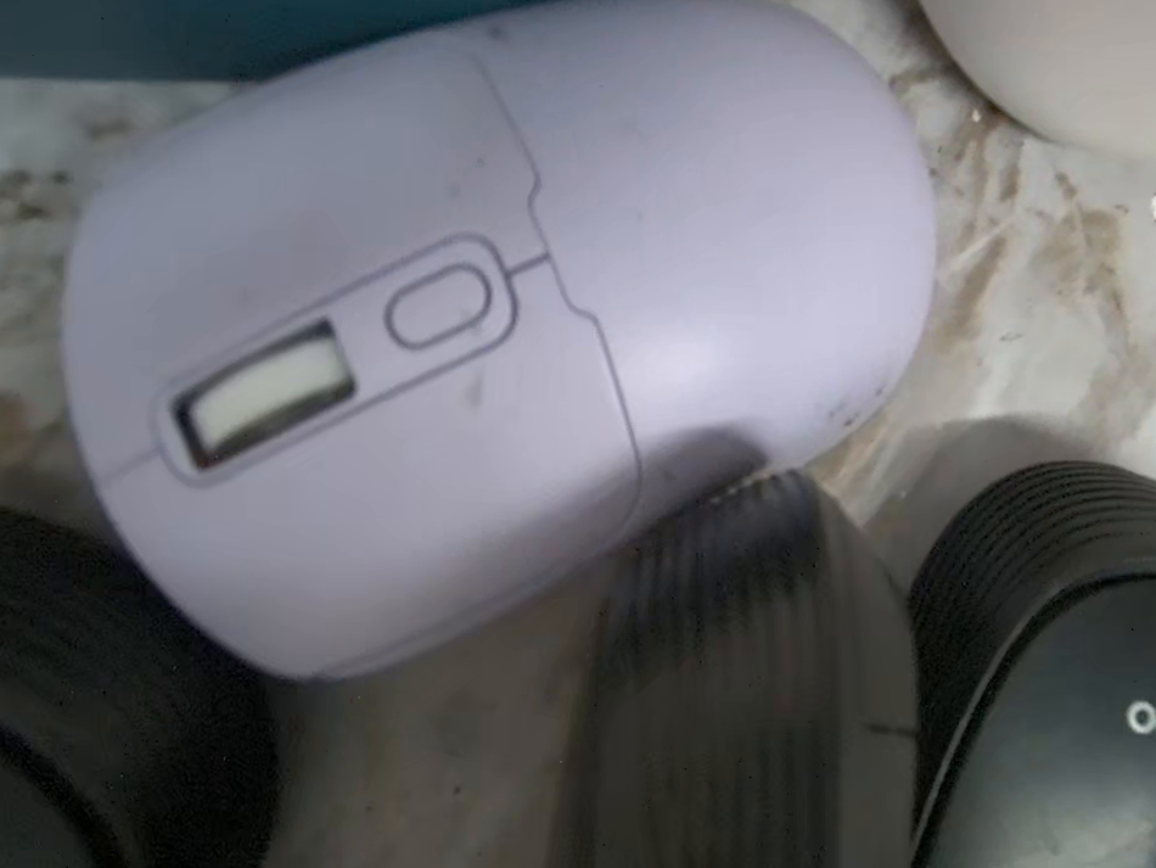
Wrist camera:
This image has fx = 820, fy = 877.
(1) How long is the lavender oval mouse at (526, 274) in reality? Use millimetres. Tell me briefly.
Solution: Maybe 98 mm.
(2) how far is the black mouse at (1118, 695) from the lavender oval mouse at (526, 274) in real life
Use millimetres. Tell me briefly.
Solution: It comes to 86 mm.
(3) farther from camera: the lavender oval mouse at (526, 274) or the black mouse at (1118, 695)? Tell me briefly.
Solution: Farther: the black mouse
